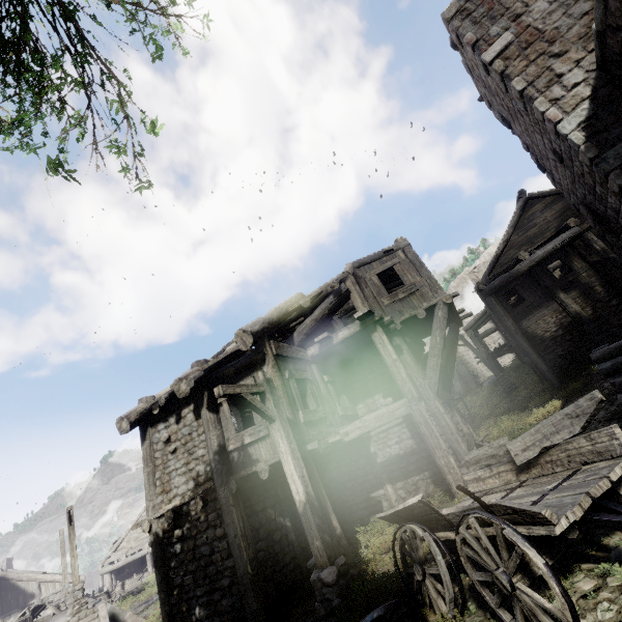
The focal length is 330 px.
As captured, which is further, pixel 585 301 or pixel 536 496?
pixel 585 301

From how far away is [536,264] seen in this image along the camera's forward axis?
1565 centimetres

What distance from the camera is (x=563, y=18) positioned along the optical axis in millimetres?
7891

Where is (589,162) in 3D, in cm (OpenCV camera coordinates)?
(609, -324, 749)

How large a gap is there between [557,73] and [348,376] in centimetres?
1011

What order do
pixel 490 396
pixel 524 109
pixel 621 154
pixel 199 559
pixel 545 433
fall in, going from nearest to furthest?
pixel 545 433 → pixel 621 154 → pixel 199 559 → pixel 524 109 → pixel 490 396

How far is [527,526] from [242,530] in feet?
21.6

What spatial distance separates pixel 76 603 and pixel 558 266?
35210 millimetres

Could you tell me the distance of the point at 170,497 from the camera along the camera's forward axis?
8.94 metres

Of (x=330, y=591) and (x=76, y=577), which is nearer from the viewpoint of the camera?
(x=330, y=591)

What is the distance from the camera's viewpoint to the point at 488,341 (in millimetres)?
39847

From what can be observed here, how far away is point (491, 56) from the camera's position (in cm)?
876

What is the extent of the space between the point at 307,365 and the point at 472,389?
31.3 metres

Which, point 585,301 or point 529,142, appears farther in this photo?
point 585,301

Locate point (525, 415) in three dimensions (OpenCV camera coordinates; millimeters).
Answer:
(8951, 4411, 13973)

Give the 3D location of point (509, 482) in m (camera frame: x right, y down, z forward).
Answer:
(3.03, 2.64, 5.07)

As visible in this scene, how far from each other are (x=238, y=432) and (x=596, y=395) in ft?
24.7

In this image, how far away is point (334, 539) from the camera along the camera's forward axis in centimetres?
677

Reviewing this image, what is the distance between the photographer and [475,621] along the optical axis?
3812 mm

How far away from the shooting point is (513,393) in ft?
65.3

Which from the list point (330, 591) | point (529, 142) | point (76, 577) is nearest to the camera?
point (330, 591)

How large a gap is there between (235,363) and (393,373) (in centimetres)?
450

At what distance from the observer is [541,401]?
538 inches
